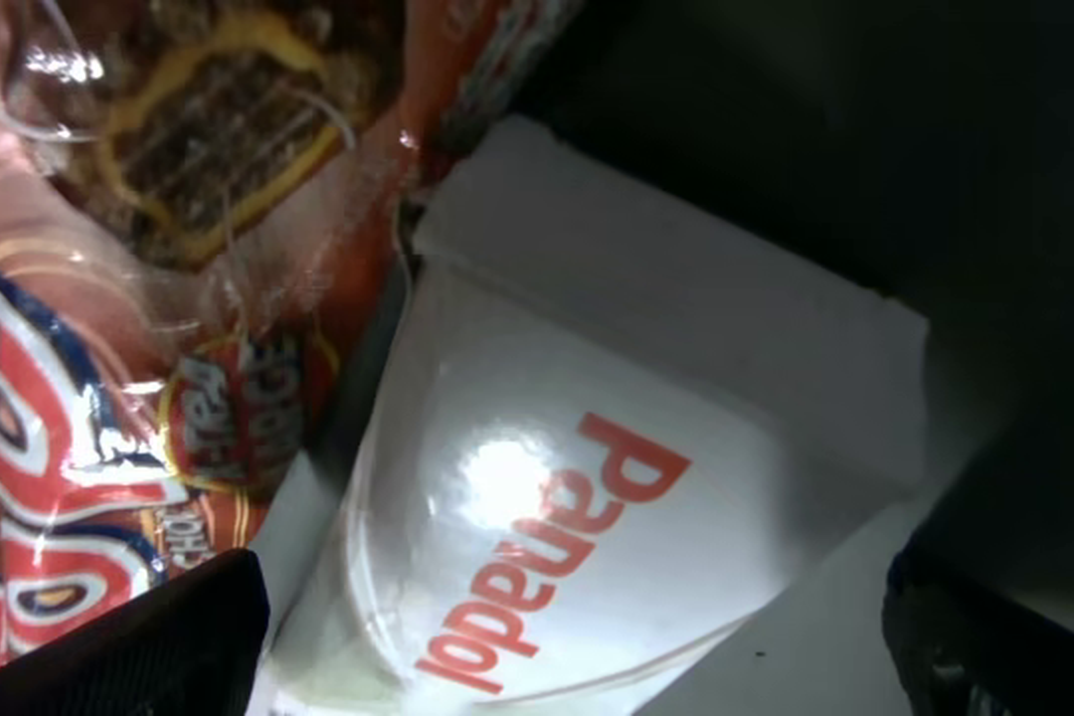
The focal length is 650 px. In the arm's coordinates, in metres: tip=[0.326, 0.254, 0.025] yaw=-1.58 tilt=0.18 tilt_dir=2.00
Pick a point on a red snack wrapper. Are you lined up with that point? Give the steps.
Red snack wrapper: pixel (215, 130)
Where the gripper would land: (565, 587)
Gap right in the picture ≈ -0.033 m
Gap up in the picture ≈ 0.065 m
Picture right, in the arm's axes = (cos(yaw), sin(yaw)) = (cos(-1.58), sin(-1.58)) = (-0.009, -1.000)
Picture up, in the arm's axes = (-sin(yaw), cos(yaw)) = (1.000, -0.009)
Move = gap right · picture right + gap up · picture up = -0.033 · (-0.009, -1.000) + 0.065 · (1.000, -0.009) = (0.065, 0.032) m
New position = tip + move = (0.326, 0.254) + (0.065, 0.032) = (0.391, 0.286) m
Length of the move = √(0.065² + 0.032²) = 0.072 m
Lined up (within 0.02 m)? 0.072 ≥ 0.02, so no
